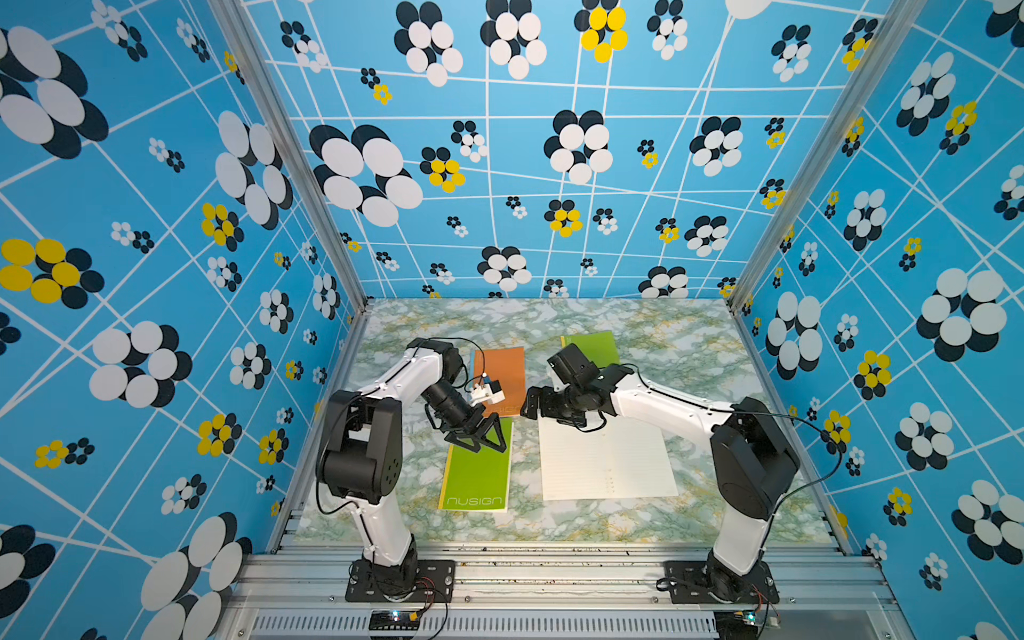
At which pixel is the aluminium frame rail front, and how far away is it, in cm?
(349, 593), 74.0 cm
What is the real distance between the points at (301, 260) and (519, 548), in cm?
84.5
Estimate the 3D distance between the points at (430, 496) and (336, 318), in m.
0.601
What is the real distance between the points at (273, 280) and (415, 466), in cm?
52.2
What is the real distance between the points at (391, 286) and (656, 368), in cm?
83.3
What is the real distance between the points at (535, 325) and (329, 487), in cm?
75.9
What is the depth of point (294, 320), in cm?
93.3
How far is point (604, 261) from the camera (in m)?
1.164
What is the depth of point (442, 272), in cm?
119.4
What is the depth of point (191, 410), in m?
0.648
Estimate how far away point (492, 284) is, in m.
1.234
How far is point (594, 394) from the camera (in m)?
0.659
